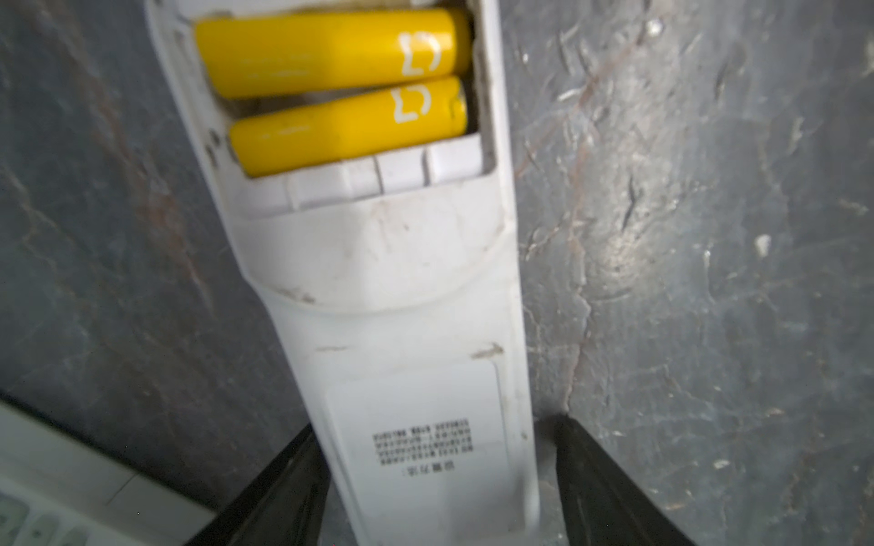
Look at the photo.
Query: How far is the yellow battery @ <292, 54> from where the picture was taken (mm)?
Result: ~49 millimetres
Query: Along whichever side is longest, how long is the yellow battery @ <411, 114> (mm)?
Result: ~42 millimetres
